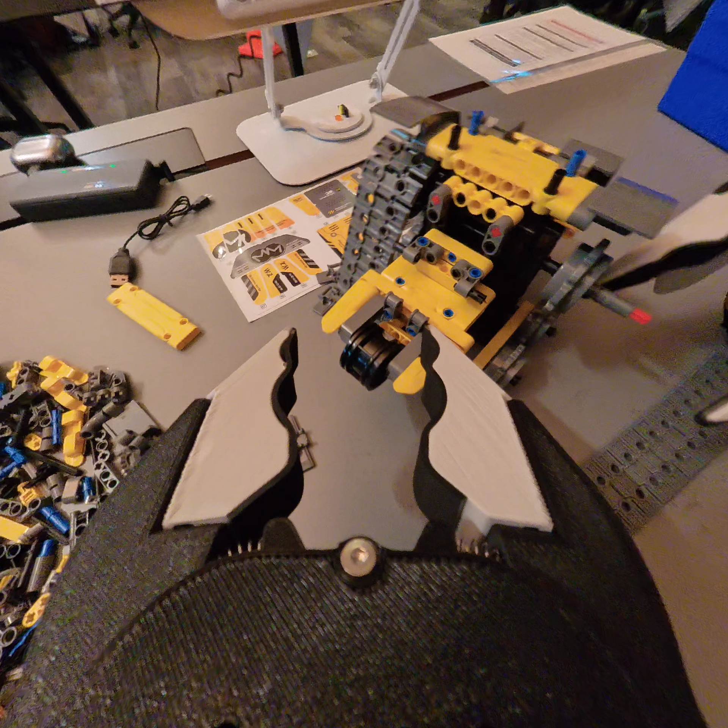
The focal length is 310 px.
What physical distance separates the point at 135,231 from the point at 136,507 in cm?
34.5

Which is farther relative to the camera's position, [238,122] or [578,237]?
[238,122]

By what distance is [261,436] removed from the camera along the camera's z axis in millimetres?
80

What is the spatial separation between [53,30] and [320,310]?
420.9 centimetres

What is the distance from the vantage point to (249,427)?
0.083 meters

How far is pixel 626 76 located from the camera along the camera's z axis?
0.416 meters

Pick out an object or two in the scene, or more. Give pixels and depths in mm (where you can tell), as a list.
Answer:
- yellow panel (153, 315): 245 mm
- USB cable (157, 224)
- sticker sheet (268, 252): 285 mm

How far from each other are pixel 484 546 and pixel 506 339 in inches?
6.42

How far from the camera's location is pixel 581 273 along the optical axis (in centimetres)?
13.1

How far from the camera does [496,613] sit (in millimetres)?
46

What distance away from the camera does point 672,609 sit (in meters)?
0.154

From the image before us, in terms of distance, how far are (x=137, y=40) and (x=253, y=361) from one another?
4076 mm

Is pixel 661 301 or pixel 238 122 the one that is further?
pixel 238 122

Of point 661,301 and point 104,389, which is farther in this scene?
point 661,301

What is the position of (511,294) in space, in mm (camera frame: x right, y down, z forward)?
(83, -39, 171)

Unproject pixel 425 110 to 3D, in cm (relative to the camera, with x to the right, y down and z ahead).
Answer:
(2.9, -12.0, 14.4)

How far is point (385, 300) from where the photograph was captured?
152 millimetres

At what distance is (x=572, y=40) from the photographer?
0.477 m
